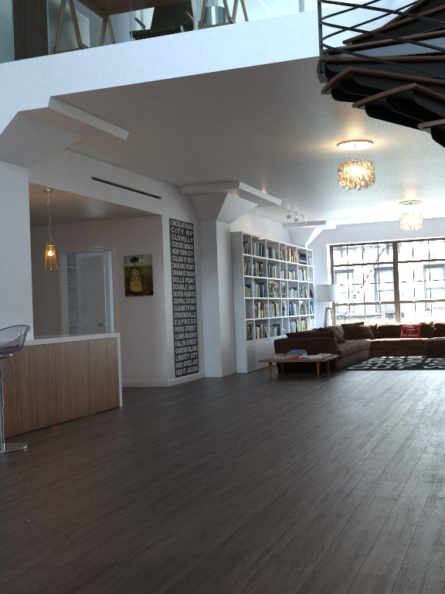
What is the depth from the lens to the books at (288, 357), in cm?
1092.8
